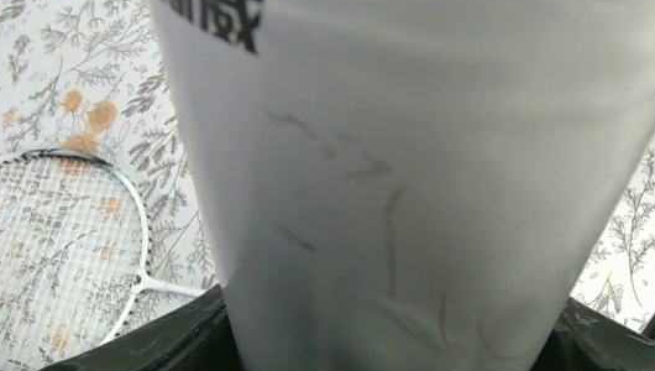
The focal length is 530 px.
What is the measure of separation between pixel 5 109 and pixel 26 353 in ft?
0.773

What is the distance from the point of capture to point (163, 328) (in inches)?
3.81

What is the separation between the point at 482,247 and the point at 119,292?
0.442 metres

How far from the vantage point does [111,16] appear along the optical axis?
54.9 centimetres

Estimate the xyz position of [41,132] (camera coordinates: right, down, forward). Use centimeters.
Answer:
(-26.1, -4.8, 52.8)

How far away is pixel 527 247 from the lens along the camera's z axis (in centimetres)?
6.0

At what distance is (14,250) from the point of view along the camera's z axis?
495 mm

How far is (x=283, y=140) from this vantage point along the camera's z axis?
0.056 m

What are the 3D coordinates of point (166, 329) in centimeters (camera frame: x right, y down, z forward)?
(-2.8, 2.5, 9.5)

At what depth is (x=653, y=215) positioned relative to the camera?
1.124 feet

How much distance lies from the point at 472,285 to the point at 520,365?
0.030m

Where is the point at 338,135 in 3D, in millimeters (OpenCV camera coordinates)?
(1, -5, 53)

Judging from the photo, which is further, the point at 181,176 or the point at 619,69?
the point at 181,176

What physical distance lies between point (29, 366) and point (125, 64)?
10.71 inches

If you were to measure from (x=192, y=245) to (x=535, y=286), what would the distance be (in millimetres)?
404

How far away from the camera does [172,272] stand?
1.447 ft

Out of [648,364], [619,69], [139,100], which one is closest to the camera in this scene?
[619,69]

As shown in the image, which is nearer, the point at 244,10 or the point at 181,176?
the point at 244,10

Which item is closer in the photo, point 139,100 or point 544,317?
point 544,317

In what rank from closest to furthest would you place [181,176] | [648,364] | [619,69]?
[619,69] → [648,364] → [181,176]

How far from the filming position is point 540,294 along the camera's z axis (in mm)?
68

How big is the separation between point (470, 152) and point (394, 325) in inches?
1.09

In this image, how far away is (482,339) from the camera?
0.070 m
